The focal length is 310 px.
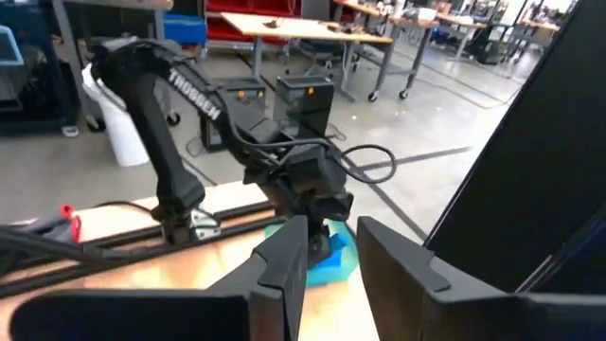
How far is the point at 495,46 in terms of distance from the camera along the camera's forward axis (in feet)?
20.062

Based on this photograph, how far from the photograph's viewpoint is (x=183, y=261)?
0.629 metres

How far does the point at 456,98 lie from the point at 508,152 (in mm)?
3565

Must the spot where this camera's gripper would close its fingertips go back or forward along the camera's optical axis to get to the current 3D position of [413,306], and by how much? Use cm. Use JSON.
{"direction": "back", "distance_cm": 4.4}

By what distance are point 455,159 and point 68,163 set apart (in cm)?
320.5

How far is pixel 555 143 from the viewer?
117.2cm

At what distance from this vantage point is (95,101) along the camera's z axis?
2.286m

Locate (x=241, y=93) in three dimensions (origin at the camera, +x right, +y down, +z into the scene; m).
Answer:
(-0.474, -0.600, 2.312)

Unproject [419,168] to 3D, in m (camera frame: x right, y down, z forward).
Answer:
(1.038, -0.042, 2.758)

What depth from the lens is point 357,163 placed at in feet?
8.734

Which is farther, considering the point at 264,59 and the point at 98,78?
the point at 264,59

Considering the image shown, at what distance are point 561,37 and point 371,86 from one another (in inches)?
127.39

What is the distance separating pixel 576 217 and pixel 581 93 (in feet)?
1.481

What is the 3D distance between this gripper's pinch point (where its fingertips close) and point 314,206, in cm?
38.1

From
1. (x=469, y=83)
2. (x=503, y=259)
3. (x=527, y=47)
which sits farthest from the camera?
(x=527, y=47)

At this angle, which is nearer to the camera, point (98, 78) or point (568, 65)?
point (98, 78)

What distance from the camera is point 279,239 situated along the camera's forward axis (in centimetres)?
8.2

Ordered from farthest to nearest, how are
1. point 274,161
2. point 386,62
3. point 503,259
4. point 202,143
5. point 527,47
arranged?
point 527,47, point 386,62, point 202,143, point 503,259, point 274,161

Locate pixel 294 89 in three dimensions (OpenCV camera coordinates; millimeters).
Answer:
(-79, -672, 2473)

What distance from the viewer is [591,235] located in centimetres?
109.6

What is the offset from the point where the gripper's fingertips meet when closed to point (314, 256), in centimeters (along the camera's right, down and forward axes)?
(0.5, 11.0, 36.3)

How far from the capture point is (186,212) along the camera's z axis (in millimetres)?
587

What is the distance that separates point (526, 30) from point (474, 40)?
928 millimetres

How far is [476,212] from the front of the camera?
1535mm

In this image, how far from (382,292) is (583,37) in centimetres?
148.2

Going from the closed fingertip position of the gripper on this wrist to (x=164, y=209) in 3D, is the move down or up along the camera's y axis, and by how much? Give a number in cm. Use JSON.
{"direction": "down", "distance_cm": 5.2}

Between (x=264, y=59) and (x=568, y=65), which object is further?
(x=264, y=59)
